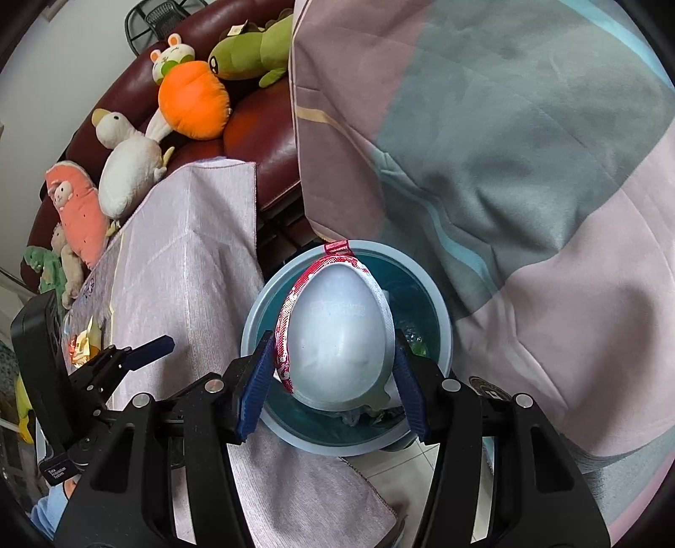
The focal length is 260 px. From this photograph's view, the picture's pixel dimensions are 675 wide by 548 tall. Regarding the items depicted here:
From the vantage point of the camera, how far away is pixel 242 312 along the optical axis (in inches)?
13.02

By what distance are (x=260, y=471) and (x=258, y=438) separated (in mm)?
37

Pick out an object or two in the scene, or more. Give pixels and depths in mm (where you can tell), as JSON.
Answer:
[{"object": "crumpled gold wrapper", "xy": [85, 341]}, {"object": "bin", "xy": [438, 303], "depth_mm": 223}]

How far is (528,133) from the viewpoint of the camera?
3.55 inches

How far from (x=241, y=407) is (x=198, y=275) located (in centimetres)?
26.8

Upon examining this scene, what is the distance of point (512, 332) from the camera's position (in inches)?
5.24

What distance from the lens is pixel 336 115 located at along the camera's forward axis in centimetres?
21.5

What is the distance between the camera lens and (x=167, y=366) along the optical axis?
240 millimetres

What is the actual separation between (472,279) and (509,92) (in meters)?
0.138

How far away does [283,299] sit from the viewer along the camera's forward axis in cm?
32.2

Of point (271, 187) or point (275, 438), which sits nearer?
point (275, 438)

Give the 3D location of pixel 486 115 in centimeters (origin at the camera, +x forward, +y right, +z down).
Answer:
(10.5, 8.4, -8.6)

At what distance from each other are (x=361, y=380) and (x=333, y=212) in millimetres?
288

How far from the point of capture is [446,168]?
0.458ft

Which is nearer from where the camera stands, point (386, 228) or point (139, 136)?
point (386, 228)

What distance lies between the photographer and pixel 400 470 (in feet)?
1.596

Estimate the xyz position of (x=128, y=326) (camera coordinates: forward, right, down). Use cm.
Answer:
(30.8, -32.3, 8.6)

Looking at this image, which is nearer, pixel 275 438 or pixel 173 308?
pixel 275 438
